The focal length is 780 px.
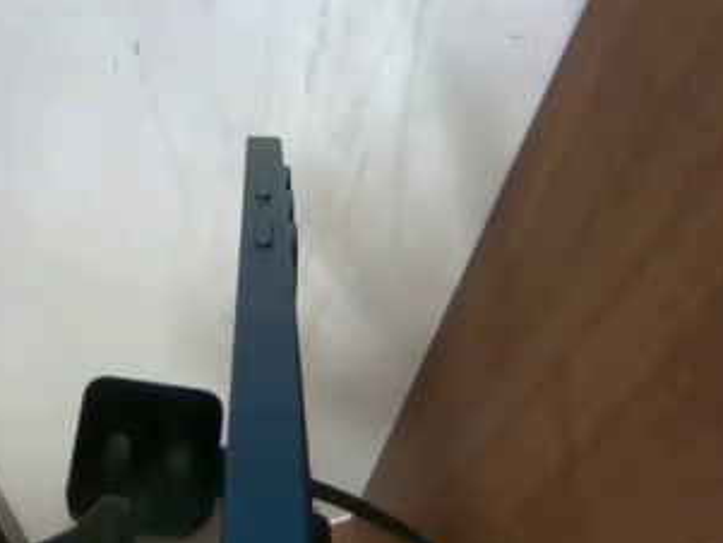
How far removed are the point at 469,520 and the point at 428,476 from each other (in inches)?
2.79

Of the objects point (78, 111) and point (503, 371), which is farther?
point (503, 371)

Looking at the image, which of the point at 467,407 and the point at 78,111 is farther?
the point at 467,407

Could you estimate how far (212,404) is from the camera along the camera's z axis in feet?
0.778

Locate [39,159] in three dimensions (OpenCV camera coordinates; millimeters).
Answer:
(-147, -51, 347)

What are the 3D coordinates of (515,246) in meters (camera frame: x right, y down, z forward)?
(0.097, -0.015, 0.516)

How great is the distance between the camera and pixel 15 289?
405 mm

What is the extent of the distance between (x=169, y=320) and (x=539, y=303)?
0.233m

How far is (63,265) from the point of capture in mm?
408

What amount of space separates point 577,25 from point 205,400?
0.965ft

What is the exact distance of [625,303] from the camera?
431mm

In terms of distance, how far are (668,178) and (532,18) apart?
104 millimetres

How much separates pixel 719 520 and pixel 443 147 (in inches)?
9.53

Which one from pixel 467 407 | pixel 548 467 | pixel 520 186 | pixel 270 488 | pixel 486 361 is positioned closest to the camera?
pixel 270 488

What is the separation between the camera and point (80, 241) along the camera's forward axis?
15.67 inches

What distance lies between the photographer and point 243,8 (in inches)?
13.03

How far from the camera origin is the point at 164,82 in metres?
0.343

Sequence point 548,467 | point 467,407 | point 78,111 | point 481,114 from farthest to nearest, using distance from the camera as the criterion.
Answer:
point 467,407, point 548,467, point 481,114, point 78,111

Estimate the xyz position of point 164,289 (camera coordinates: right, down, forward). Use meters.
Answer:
(-0.118, 0.011, 0.457)

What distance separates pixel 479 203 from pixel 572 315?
0.096 metres

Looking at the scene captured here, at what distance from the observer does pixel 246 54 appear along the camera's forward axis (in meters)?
0.350

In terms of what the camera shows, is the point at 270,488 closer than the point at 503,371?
Yes

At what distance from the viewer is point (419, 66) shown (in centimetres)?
40.0
